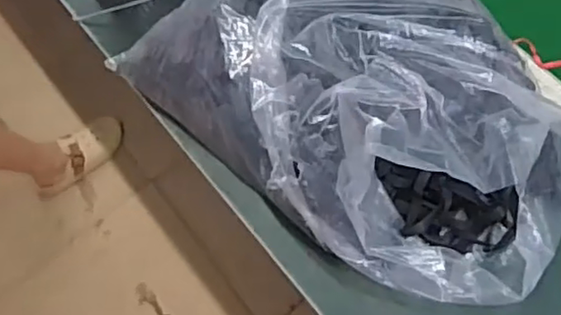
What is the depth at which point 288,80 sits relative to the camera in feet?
2.453

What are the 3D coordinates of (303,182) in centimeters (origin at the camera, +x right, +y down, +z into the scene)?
(2.7, 2.7, 68.9)

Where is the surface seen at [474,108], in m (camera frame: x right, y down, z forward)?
(0.210, -0.053, 0.651)

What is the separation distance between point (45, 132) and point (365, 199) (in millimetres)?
1589

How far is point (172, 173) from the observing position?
166.8cm

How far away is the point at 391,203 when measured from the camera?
0.736 meters

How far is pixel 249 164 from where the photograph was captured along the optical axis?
783mm

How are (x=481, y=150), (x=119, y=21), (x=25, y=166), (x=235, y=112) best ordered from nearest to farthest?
(x=481, y=150) < (x=235, y=112) < (x=119, y=21) < (x=25, y=166)

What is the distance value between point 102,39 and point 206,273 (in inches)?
29.33

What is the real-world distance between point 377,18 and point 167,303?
1020 millimetres

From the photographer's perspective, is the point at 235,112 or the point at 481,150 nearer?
the point at 481,150

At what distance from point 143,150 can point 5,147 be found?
0.313 m

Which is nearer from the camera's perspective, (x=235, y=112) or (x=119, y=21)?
(x=235, y=112)

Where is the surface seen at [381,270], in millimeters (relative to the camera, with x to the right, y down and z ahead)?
(116, 127, 710)

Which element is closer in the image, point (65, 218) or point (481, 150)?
point (481, 150)

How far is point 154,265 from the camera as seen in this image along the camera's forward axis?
160.0cm

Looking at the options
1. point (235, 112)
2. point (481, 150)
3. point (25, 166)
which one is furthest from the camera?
point (25, 166)

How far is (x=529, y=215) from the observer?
727 millimetres

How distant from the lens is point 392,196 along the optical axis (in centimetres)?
75.1

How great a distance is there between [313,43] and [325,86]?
0.056 metres

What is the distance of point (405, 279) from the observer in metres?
0.708

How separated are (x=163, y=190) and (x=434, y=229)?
1033 mm

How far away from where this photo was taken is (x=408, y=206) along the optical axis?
0.752 metres
